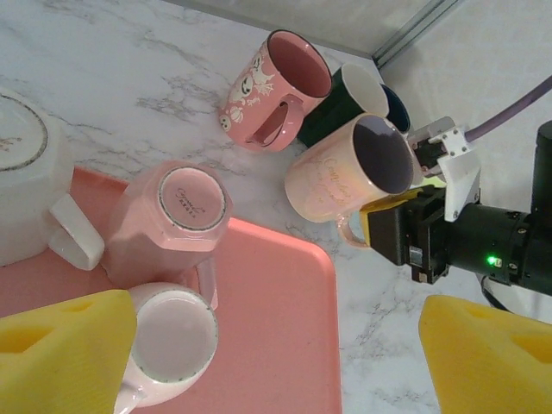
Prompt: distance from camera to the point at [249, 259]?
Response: It's roughly 35.9 centimeters from the lens.

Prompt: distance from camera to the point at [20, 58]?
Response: It's roughly 30.6 centimeters from the lens.

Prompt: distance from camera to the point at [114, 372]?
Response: It's roughly 8.5 centimeters from the lens.

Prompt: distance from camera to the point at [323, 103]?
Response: It's roughly 43.0 centimeters from the lens.

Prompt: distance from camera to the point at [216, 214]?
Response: It's roughly 22.6 centimeters from the lens.

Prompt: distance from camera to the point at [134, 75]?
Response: It's roughly 37.2 centimeters from the lens.

